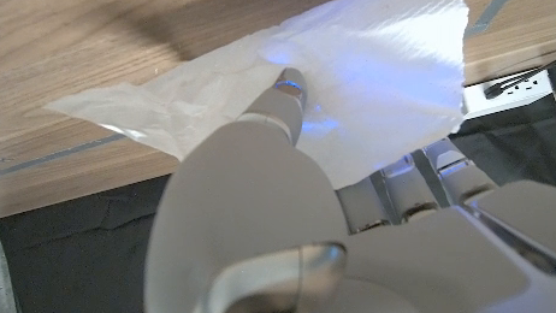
**Question:** How far is the spot at pixel (x=136, y=278) from me, looking through this camera in centimetres? Leave out the unit.
**Answer:** 79.4

**Question:** So how far is the spot at pixel (x=122, y=303) from the spot at pixel (x=92, y=165) in centimetres? Leave out the unit.
**Answer:** 50.8

**Question:** Report the depth value at the spot at pixel (x=1, y=264). Use centimetres. Leave out the unit.
**Answer:** 90.9

**Question:** farther from camera: the spot at pixel (x=519, y=152) or the spot at pixel (x=61, y=96)?
**Answer:** spot at pixel (x=519, y=152)

**Question:** What distance is the spot at pixel (x=163, y=48) from the camera at in centimetres? Leave out the unit.
**Answer:** 22.3

**Question:** What's the range from the camera to the spot at pixel (x=122, y=303) in centimetres? Leave out the unit.
**Answer:** 80.7

